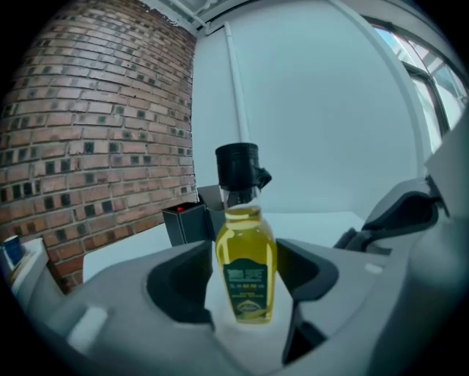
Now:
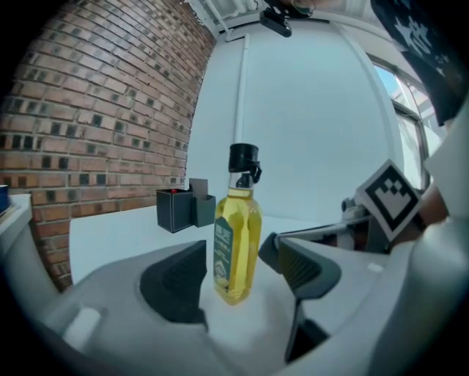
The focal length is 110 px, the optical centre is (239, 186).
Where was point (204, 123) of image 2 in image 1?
[204, 122]
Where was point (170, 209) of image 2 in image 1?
[180, 230]
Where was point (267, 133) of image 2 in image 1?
[276, 118]
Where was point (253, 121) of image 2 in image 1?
[257, 108]
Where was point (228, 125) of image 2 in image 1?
[229, 119]
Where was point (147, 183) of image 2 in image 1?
[157, 199]
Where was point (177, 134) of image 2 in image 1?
[178, 141]
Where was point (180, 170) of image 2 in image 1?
[189, 177]
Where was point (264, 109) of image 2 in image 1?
[265, 92]
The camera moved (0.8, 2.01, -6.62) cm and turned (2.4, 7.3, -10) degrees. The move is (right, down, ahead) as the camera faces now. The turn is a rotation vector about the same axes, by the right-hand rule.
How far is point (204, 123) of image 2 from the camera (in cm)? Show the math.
In image 1: (204, 122)
Lens distortion: too large to triangulate
Depth ≈ 66.0 cm
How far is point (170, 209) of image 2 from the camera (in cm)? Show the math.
In image 1: (180, 230)
Lens distortion: too large to triangulate
Depth ≈ 26.6 cm
